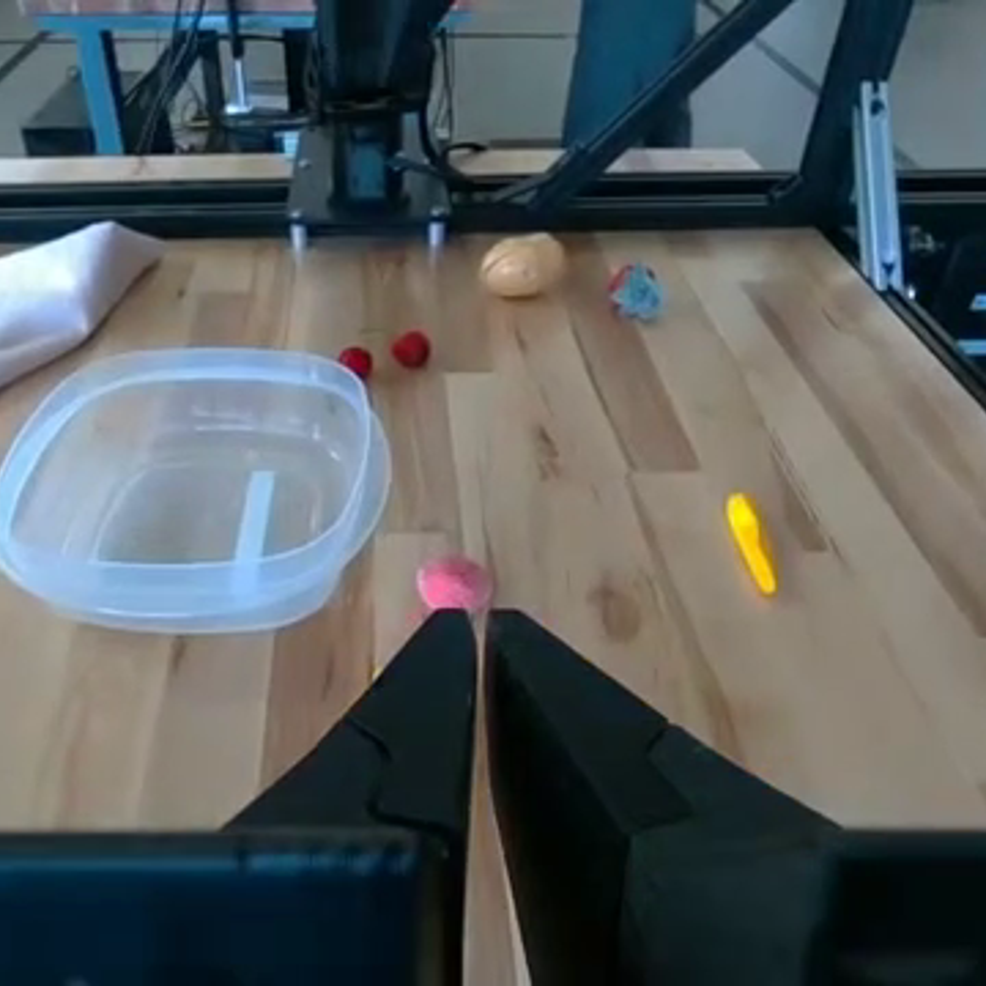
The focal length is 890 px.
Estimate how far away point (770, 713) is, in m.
0.358
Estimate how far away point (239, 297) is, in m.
0.627
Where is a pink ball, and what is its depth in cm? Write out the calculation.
Location: (450, 576)
Edges: (417, 584), (491, 584)
Apparent span = 491 - 417 = 74 px
Physical span ≈ 3.3 cm
Depth = focal length * physical span / apparent span = 890 * 3.3 / 74 = 39.7 cm
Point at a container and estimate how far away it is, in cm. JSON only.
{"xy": [190, 491], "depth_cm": 46.3}
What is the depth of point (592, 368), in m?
0.555
